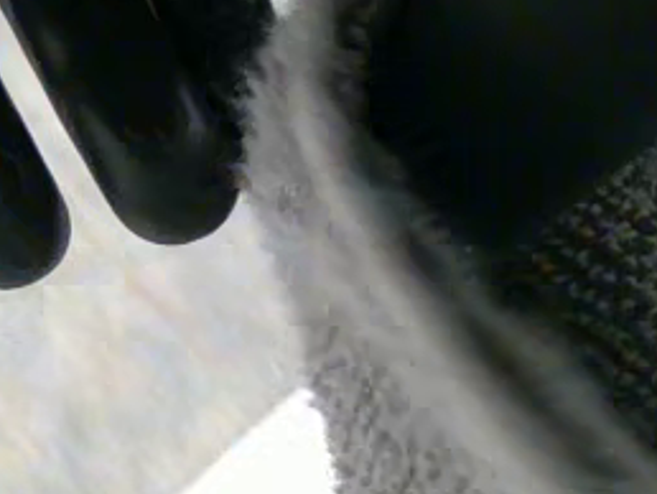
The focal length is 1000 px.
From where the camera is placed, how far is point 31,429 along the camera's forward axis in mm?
680

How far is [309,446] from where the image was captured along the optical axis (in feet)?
2.254

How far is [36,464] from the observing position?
2.244ft

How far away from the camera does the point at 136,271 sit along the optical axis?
0.699 meters

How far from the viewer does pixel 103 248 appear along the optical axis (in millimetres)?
688

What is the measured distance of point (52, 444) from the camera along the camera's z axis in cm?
68.7

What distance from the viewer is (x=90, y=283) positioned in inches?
27.04
